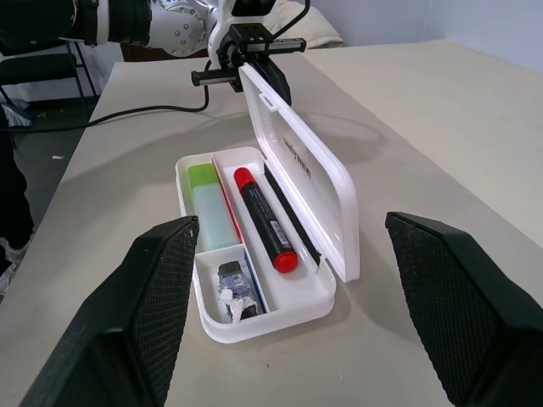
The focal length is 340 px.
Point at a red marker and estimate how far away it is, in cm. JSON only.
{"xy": [282, 253], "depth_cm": 23.0}
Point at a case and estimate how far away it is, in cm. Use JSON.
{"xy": [308, 186], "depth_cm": 24.8}
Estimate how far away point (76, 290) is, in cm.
23.1
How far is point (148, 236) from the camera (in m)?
0.081
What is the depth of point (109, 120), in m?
0.447
